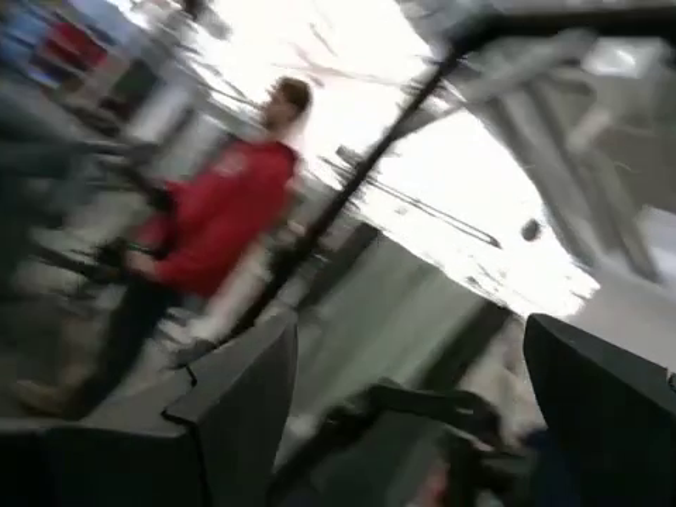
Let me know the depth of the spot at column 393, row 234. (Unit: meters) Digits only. 3.269
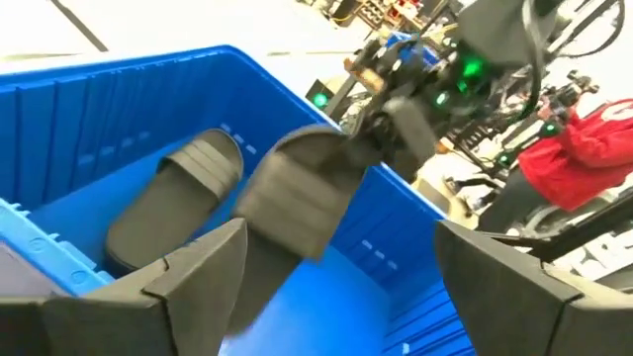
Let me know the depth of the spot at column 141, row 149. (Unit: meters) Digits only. 0.489
